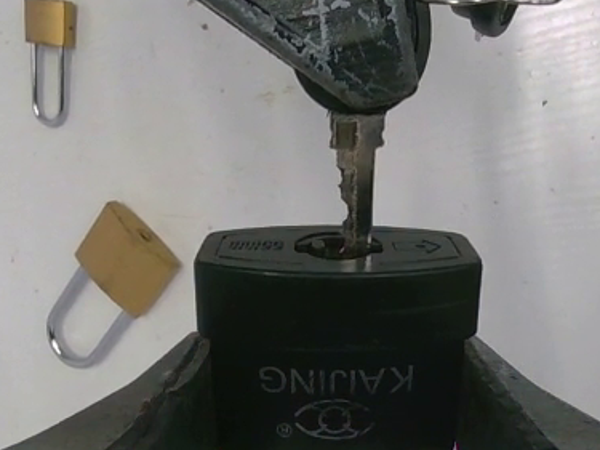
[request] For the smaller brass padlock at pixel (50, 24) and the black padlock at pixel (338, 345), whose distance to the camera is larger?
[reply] smaller brass padlock
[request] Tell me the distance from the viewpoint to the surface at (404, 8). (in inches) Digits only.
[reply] 4.3
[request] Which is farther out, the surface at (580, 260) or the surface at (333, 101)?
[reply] surface at (580, 260)
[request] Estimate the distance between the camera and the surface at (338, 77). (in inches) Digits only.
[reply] 4.4
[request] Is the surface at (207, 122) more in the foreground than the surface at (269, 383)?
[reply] No
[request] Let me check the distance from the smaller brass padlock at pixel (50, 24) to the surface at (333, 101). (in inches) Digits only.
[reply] 12.5
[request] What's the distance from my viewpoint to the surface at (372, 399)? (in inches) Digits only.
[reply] 4.9
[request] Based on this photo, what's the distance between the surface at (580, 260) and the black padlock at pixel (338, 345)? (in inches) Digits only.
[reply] 8.4
